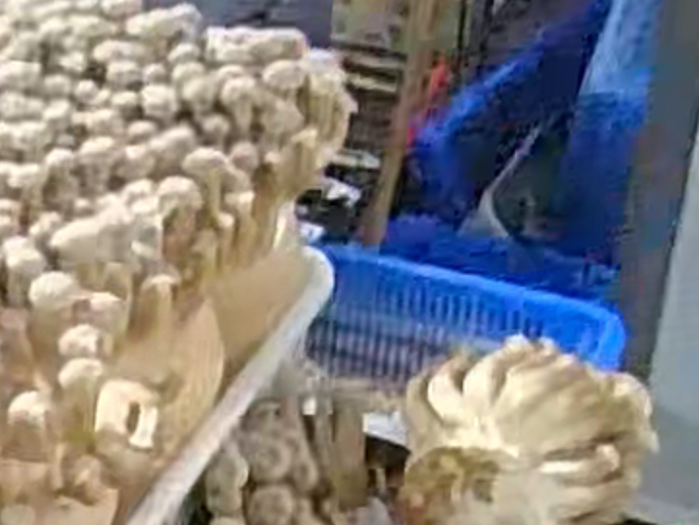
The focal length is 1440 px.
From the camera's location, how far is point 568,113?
9.438 feet

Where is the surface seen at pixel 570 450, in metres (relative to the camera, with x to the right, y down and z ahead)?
(0.136, 0.117, 0.912)

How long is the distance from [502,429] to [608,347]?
75.3cm

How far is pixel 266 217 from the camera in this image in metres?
1.019

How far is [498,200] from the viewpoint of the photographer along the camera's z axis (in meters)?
2.967

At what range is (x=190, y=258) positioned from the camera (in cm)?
90.3

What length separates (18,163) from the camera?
0.882 m

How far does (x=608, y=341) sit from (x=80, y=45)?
806 millimetres

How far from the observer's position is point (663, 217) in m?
1.850

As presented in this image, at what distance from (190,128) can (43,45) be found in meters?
0.156

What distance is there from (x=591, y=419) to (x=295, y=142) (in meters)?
0.269

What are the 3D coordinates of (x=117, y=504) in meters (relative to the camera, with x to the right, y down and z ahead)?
(-0.146, 0.153, 0.892)

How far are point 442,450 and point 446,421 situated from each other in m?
0.020

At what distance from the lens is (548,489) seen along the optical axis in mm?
908

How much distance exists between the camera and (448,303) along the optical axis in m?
1.834

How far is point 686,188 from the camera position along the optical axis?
182.1cm

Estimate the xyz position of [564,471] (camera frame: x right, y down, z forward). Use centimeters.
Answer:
(13.1, 12.9, 90.3)
